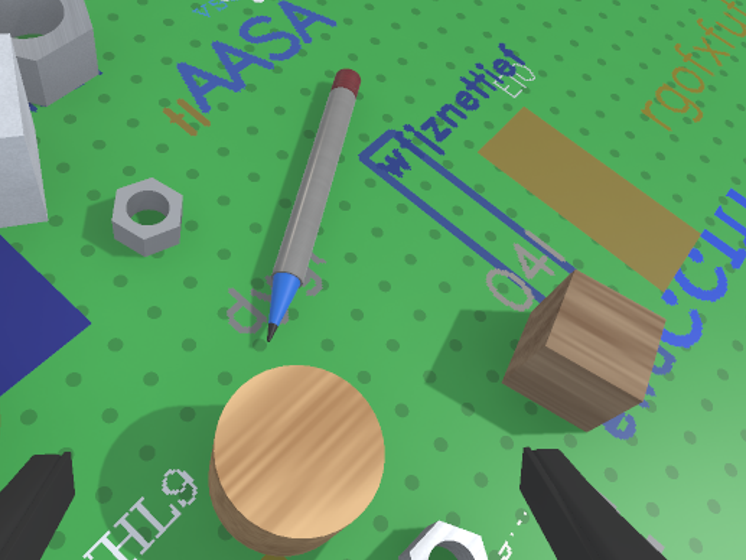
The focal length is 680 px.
<question>State the distance between the gripper fingertips and the nut near (466, 559). I need it in centimetres. Just the number.</question>
<answer>6.0</answer>
<question>How far is the pen from the end effector fingertips? I need it in centimetres. Just the number.</question>
<answer>9.6</answer>
<question>Please report the left/right offset of the nut near (36, 15) from the gripper. I need it in centimetres.</question>
<answer>8.9 to the left</answer>
<question>how far is the hand from the spot at (589, 182) at the finger tips
I need it in centimetres. Just the number.</question>
<answer>16.9</answer>
<question>How do I get my jaws over to the block near (586, 352)? Need all three directions. I need it in centimetres.</question>
<answer>7.7 to the right, then 0.8 up, then 4.1 forward</answer>
<question>How far must the jaws travel forward to reach the level of the nut near (36, 15)? I need it in centimetres. Just the number.</question>
<answer>12.4</answer>
<question>what's the forward distance to the cylinder from the fingertips along the gripper's pointing direction
I need it in centimetres. Just the number.</question>
<answer>1.0</answer>
<question>Please report the distance between the lens and the nut near (143, 201). I need it in centimetres. Just the number.</question>
<answer>20.7</answer>
